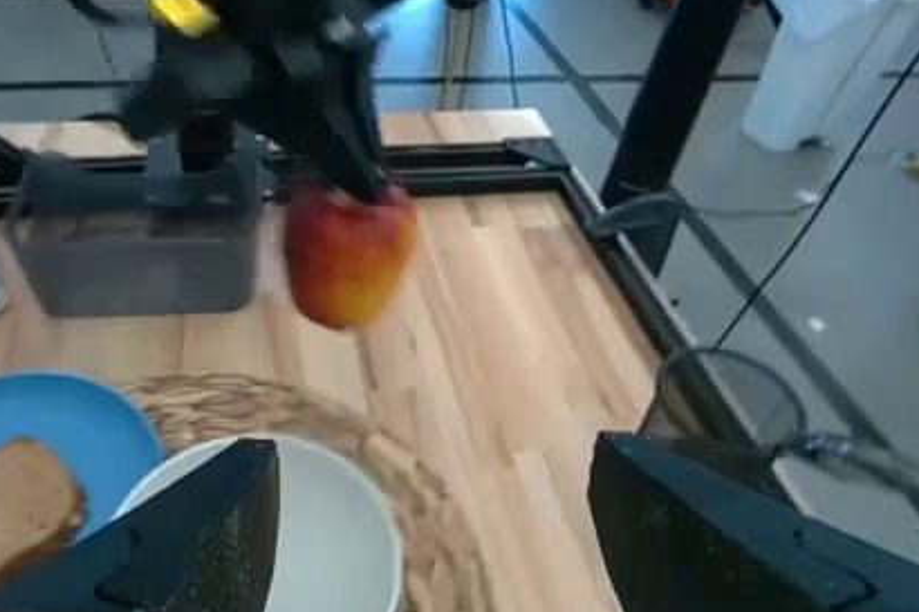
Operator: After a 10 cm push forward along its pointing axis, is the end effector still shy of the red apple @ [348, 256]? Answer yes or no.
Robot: Yes.
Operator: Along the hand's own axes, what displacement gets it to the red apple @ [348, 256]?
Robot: It's 2.5 cm to the left, 3.8 cm down and 25.4 cm forward in the gripper's frame.
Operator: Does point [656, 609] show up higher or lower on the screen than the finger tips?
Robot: Point [656, 609] is lower in the photo.
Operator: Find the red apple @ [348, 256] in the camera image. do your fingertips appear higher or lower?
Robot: The fingertips are lower in the camera image.
